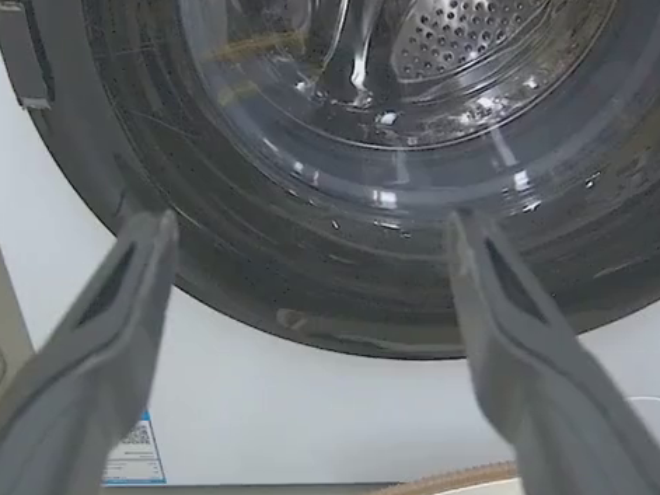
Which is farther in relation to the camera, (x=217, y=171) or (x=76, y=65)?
(x=217, y=171)

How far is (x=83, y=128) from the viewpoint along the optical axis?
39.9 cm

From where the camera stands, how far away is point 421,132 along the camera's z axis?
480 millimetres

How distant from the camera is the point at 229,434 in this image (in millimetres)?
609

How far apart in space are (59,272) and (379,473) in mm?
335

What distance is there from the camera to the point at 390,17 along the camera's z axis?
43.9cm

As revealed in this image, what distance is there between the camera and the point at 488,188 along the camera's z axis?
48.2 centimetres

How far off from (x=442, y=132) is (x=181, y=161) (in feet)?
0.60

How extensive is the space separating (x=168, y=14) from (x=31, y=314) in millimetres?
267

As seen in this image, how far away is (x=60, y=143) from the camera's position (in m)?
0.40

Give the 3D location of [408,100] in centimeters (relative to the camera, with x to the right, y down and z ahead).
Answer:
(5.3, -10.3, 47.2)

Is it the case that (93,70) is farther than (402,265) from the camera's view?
No

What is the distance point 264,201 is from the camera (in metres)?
0.46

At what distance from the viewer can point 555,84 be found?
1.513ft

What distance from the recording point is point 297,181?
474 mm

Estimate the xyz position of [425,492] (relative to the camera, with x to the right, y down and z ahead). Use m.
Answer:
(0.068, 0.177, 0.512)

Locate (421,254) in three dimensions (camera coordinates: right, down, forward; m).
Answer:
(0.060, 0.005, 0.470)

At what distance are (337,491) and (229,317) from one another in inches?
10.56

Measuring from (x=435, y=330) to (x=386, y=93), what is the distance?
0.17 m

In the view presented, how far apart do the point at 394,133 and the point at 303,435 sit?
0.28 metres

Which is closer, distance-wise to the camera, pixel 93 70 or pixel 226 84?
pixel 93 70
